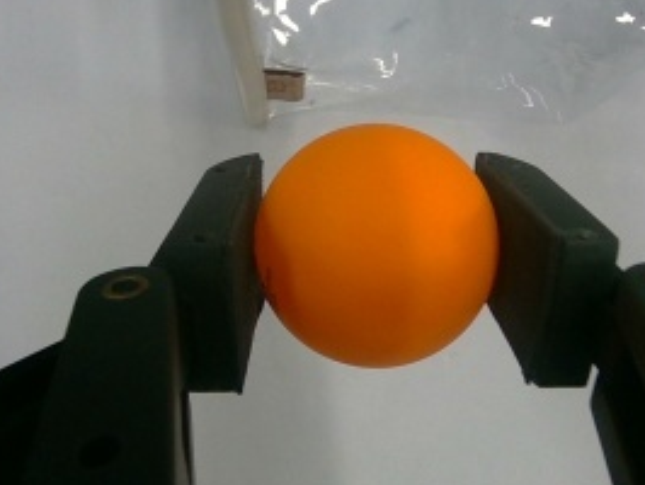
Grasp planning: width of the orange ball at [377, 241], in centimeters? 4.1
